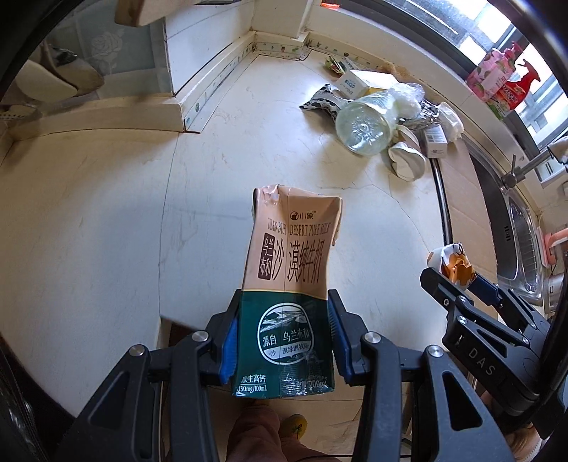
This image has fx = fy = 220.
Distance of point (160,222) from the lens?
16.6 centimetres

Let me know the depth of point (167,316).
14.6 centimetres

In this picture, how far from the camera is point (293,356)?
8.6 centimetres

